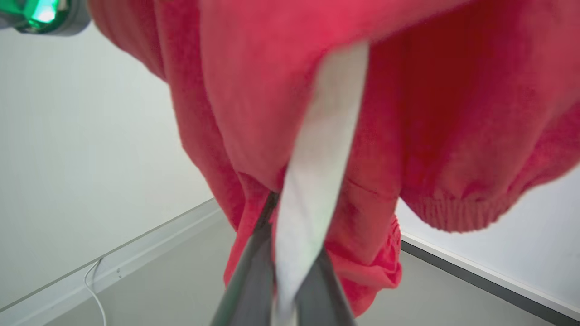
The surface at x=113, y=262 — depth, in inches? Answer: ~24.4 inches
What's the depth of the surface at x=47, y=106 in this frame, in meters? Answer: ~0.431 meters
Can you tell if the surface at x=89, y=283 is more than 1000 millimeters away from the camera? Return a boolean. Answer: false
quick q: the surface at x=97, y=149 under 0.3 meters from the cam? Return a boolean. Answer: false
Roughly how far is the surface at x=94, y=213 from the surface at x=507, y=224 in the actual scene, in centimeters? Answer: ~100.7 centimeters
